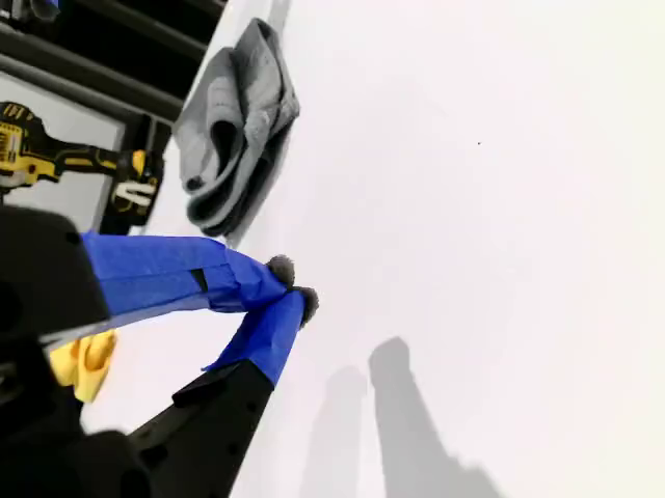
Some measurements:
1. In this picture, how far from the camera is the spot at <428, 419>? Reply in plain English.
The camera sees the spot at <428, 419> at a depth of 0.131 meters.
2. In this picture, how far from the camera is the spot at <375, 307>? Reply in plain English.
The camera sees the spot at <375, 307> at a depth of 0.162 meters.
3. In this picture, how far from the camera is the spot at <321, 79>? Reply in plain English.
The camera sees the spot at <321, 79> at a depth of 0.256 meters.
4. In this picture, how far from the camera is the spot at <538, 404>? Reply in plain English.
The camera sees the spot at <538, 404> at a depth of 0.107 meters.
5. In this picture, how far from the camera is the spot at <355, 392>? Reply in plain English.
The camera sees the spot at <355, 392> at a depth of 0.159 meters.
